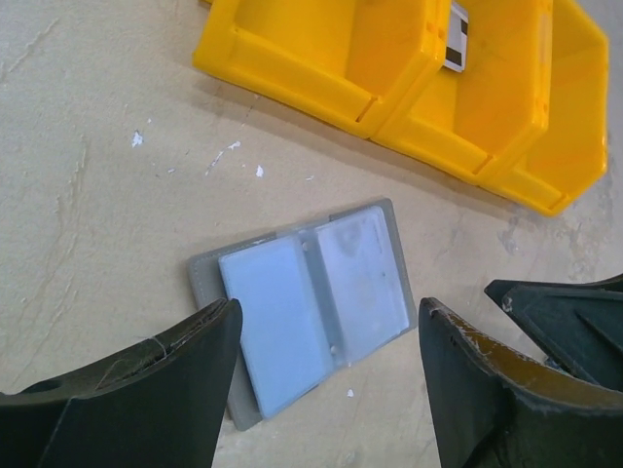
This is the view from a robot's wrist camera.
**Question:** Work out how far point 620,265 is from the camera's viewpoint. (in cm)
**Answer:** About 54.0 cm.

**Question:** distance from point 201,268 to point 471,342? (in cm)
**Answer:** About 17.0 cm.

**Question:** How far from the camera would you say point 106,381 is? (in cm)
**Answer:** About 7.8 cm.

